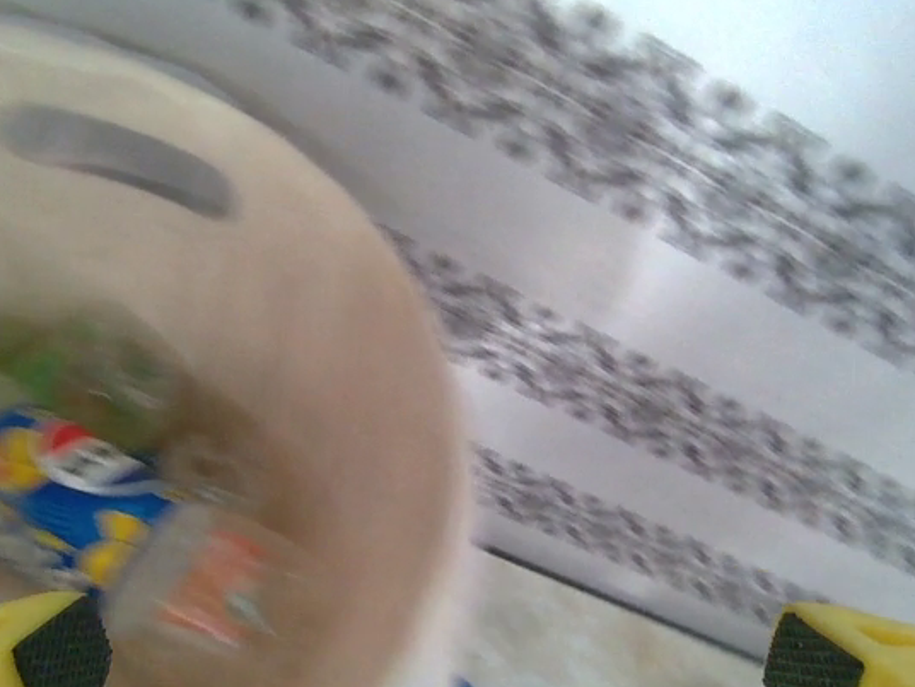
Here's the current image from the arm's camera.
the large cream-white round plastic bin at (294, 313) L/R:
left
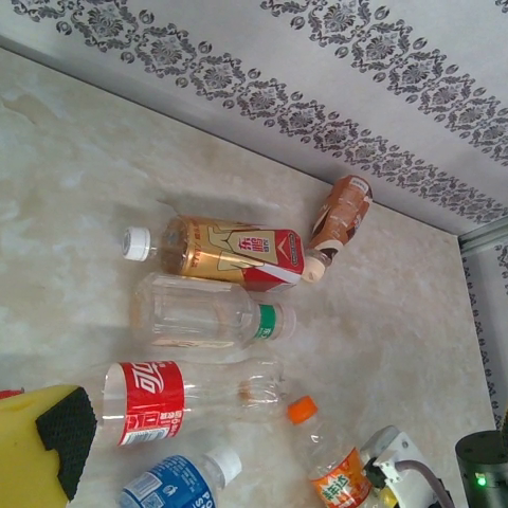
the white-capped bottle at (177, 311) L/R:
left
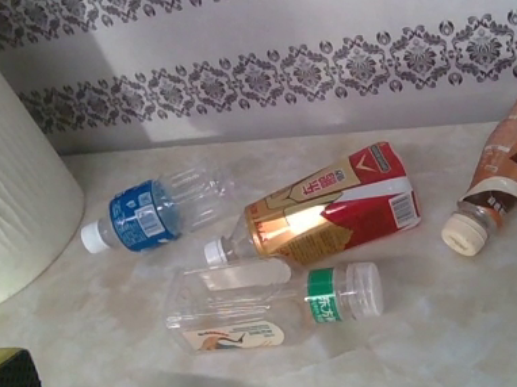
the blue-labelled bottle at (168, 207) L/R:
left
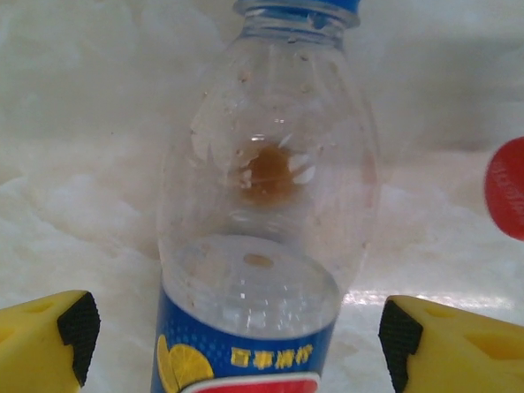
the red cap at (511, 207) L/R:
right
